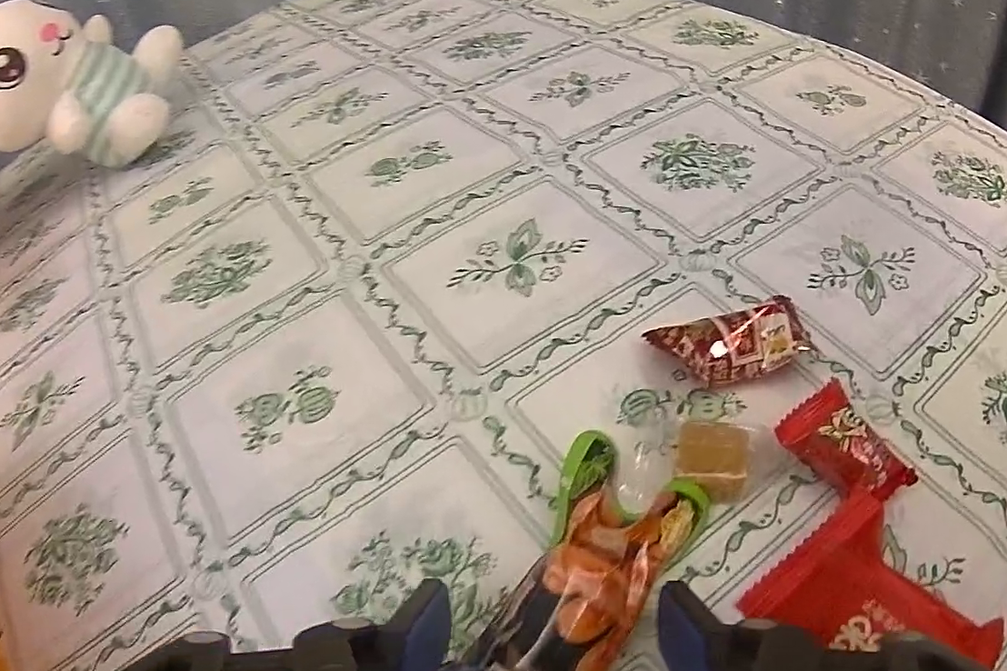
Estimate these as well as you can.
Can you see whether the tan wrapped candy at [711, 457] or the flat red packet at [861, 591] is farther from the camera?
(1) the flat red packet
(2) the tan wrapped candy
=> (2)
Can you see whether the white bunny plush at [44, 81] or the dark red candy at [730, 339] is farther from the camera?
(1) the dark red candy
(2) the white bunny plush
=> (2)
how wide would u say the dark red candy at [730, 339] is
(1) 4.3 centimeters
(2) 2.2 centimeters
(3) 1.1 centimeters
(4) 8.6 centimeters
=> (2)
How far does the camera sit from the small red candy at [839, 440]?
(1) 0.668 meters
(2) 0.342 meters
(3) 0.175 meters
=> (3)
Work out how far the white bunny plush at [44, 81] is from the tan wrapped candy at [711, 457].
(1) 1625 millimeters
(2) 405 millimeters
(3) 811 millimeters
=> (2)
